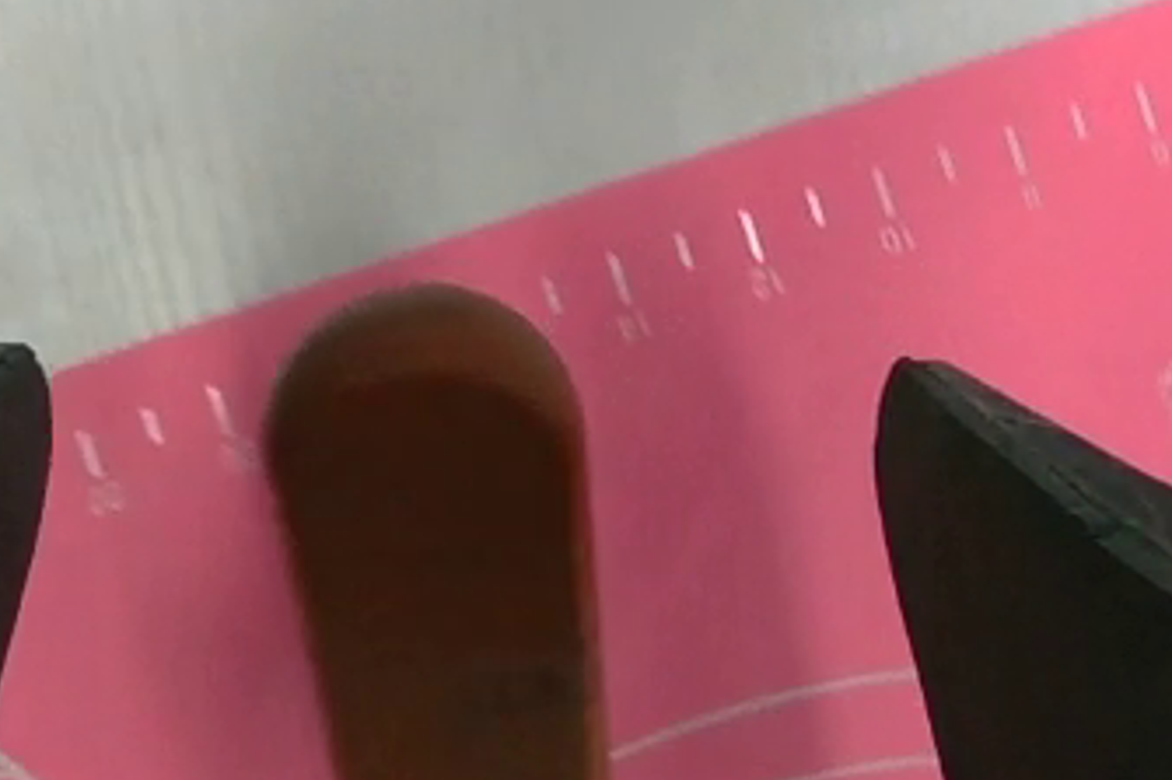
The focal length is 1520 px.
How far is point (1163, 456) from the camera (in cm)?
20.9
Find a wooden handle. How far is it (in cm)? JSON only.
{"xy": [421, 428], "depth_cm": 11.2}
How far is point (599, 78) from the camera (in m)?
0.210
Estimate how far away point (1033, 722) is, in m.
0.108
